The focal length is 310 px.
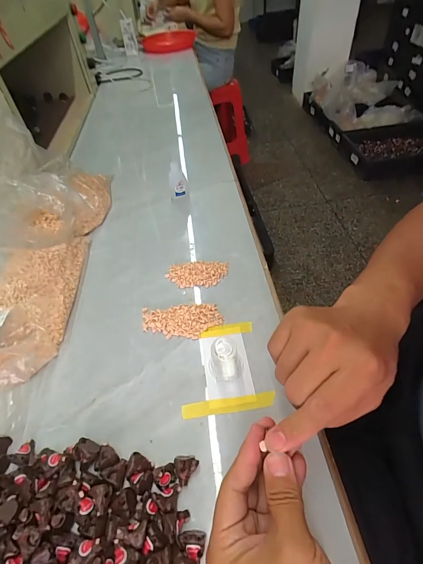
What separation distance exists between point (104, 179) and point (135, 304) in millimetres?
321

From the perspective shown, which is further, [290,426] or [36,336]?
[36,336]

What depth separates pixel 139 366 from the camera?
362 millimetres

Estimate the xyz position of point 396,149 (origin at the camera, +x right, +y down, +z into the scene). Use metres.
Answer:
(1.095, -0.782, 1.815)

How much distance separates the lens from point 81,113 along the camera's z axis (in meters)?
1.035

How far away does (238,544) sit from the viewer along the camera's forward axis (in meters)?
0.204

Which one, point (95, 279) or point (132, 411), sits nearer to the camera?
point (132, 411)

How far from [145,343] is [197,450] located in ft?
0.457

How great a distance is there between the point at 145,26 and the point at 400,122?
1.652 metres

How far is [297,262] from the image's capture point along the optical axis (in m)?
1.422

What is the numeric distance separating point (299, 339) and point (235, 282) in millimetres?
201

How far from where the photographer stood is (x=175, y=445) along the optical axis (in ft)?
0.986

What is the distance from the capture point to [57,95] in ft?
3.239

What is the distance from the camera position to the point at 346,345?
22.2cm

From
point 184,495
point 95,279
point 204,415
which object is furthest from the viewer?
point 95,279

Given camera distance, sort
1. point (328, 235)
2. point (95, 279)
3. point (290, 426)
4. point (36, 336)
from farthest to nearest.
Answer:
point (328, 235)
point (95, 279)
point (36, 336)
point (290, 426)

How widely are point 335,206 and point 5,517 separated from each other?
5.647 feet

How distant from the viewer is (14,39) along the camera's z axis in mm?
859

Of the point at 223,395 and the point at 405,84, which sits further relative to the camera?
the point at 405,84

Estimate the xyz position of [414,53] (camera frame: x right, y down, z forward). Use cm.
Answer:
(139.0, -156.4, 210.7)

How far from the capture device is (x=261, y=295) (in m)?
0.415

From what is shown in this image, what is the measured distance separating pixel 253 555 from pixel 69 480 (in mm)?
172

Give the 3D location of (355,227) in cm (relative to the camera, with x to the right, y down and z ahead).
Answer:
(71.7, -26.8, 152.6)
